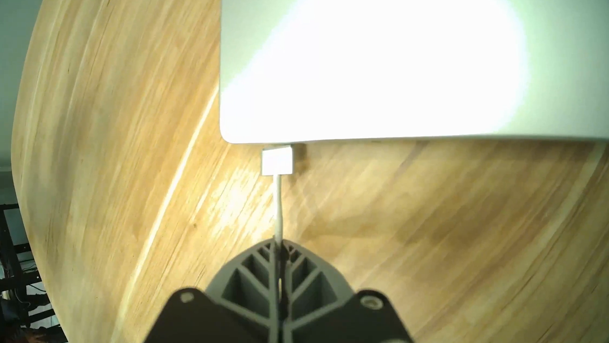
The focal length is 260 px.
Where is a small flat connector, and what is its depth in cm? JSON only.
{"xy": [275, 160], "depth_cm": 12.2}
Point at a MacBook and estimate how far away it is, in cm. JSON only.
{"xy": [404, 21], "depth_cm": 8.8}
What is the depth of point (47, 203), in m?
0.317
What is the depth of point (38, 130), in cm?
33.5
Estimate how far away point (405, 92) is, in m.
0.090
